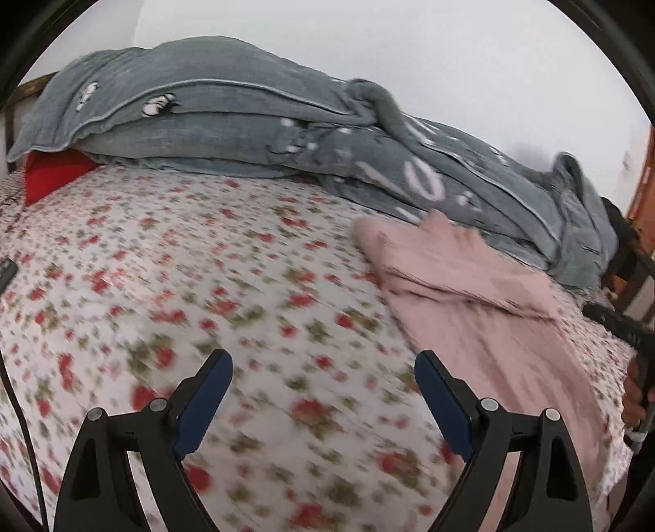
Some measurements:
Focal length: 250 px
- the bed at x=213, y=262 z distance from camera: 0.246 meters
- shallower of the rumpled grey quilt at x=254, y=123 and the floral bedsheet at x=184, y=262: the floral bedsheet
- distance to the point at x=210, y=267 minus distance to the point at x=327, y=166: -0.170 meters
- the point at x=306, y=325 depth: 0.213 meters
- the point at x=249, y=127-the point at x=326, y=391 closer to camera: the point at x=326, y=391
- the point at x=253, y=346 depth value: 0.185 meters
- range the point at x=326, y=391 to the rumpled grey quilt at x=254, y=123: 0.412 meters
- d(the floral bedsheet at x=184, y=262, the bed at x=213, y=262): 0.032 meters
